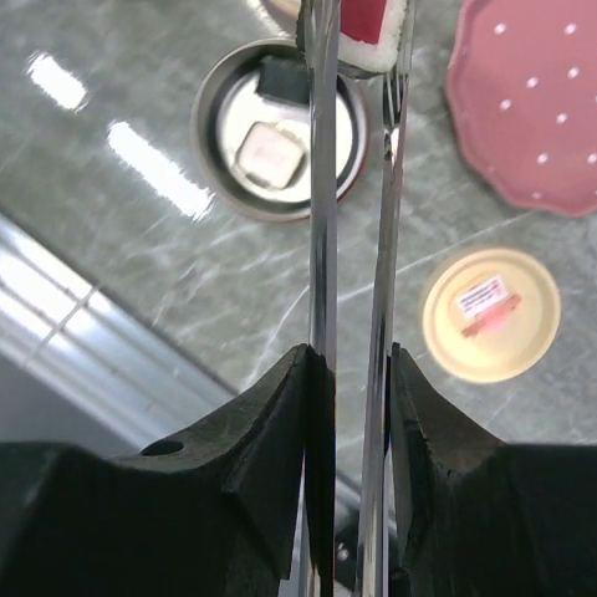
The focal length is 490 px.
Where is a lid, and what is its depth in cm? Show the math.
Location: (494, 304)
Opposite edges: (423, 315), (560, 315)
Apparent span = 560 - 423 = 137 px
Actual span ≈ 11.5 cm
Depth = focal length × actual span / apparent span = 490 × 11.5 / 137 = 41.1 cm
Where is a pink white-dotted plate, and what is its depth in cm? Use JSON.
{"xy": [576, 93], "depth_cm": 36.6}
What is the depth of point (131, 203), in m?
0.367
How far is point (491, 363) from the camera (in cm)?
41.7
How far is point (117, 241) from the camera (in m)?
0.374
